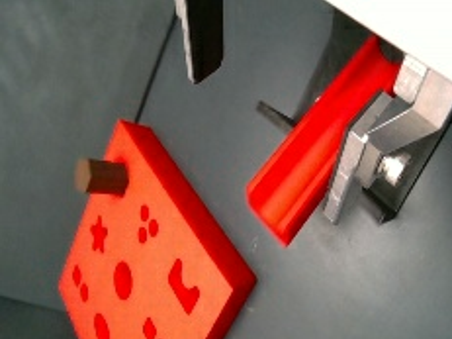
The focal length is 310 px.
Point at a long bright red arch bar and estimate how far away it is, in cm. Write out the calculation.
Position in the image: (290, 187)
Opposite edges: (263, 220), (384, 59)
Size in pixels = √((384 - 263)² + (220 - 59)²) = 201 px
True size ≈ 14.9 cm
Distance from the camera = focal length · true size / size in pixels = 310 · 14.9 / 201 = 23.0 cm
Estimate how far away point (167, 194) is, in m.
0.344
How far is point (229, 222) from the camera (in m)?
0.359
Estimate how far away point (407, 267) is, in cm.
26.1
